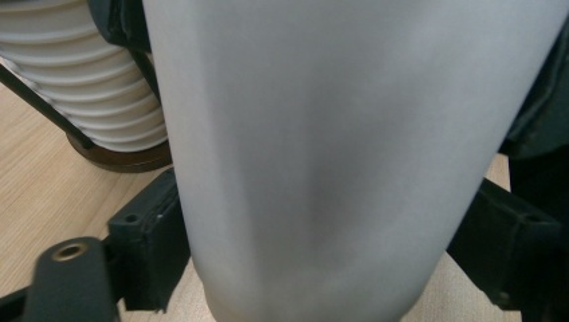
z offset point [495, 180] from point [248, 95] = 6.0 inches
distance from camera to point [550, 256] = 2.5 inches
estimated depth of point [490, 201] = 2.8 inches
